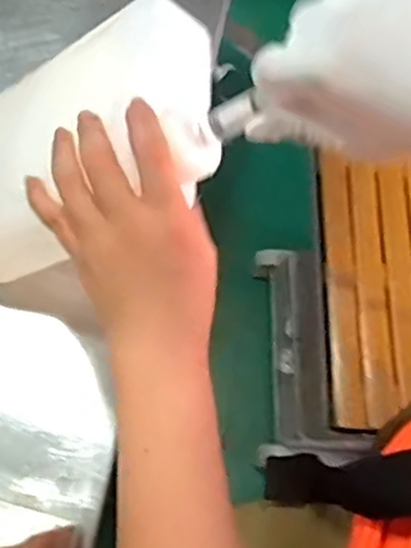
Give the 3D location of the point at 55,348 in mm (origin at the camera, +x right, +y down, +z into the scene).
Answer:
(-112, 56, 518)

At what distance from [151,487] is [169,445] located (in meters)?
0.022

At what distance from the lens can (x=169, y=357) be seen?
38.0 centimetres

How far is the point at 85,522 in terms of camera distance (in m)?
0.500

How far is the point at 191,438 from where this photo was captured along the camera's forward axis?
1.223ft

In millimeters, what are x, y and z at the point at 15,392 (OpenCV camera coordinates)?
(-142, 88, 514)

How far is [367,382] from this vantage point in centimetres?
83.9

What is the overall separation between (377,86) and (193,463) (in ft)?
0.662

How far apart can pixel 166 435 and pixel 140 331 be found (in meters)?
0.054

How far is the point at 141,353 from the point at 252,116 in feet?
0.458

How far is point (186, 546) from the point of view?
1.143 feet

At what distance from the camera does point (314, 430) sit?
3.748 ft

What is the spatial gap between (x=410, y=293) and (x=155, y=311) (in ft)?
1.812

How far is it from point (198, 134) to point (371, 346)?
0.520 meters

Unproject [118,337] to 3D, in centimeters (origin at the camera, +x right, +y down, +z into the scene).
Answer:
(-4.8, 3.4, 38.2)

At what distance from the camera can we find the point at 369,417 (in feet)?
2.716

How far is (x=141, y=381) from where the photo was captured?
1.237 feet

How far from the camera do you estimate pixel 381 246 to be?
2.847 feet
